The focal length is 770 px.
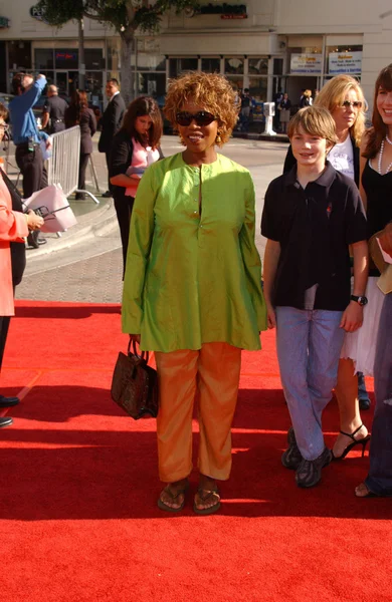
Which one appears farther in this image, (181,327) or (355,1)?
(355,1)

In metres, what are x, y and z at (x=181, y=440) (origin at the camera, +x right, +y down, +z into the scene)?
(-0.07, 0.68, 3.75)

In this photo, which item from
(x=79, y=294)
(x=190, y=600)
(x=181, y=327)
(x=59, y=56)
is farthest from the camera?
(x=59, y=56)

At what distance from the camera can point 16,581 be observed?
3195 mm

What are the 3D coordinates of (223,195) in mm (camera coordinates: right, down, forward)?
(128, -490, 3572)

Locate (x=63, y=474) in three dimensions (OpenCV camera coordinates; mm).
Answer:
(-713, 935, 4172)

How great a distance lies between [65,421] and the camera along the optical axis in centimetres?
486

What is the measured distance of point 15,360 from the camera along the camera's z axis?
600cm

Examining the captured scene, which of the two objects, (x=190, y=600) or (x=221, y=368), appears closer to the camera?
(x=190, y=600)

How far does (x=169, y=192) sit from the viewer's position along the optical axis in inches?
139

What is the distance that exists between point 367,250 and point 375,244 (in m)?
0.05

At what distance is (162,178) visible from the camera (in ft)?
11.7

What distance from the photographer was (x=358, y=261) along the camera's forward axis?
3785 millimetres

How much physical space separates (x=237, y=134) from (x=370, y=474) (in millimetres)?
31398

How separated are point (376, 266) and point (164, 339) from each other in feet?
3.75

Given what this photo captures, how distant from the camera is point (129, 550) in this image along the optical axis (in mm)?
3434

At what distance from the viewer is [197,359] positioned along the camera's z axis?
3.74 metres

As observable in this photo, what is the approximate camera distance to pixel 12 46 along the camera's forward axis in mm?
45688

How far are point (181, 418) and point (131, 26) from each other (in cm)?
3496

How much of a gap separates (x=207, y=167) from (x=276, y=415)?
2008 millimetres

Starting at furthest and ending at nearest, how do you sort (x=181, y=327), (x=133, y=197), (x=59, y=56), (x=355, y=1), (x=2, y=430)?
(x=59, y=56)
(x=355, y=1)
(x=133, y=197)
(x=2, y=430)
(x=181, y=327)

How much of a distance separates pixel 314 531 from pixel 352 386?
3.29 feet
